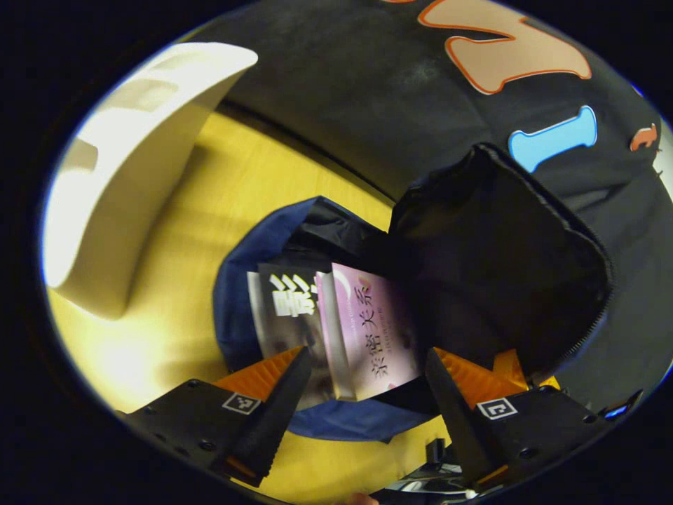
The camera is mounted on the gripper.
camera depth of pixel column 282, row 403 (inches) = 3.3
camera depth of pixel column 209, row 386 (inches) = 2.9
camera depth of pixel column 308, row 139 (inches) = 14.1
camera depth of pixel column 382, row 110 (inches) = 10.9
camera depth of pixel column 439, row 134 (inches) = 12.0
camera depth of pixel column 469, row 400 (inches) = 2.6
